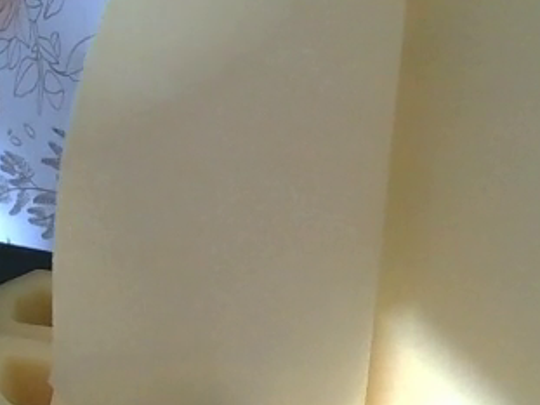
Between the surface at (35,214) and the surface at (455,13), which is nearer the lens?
The surface at (455,13)

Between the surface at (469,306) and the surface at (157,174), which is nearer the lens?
The surface at (157,174)

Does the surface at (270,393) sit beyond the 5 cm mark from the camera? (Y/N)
Y

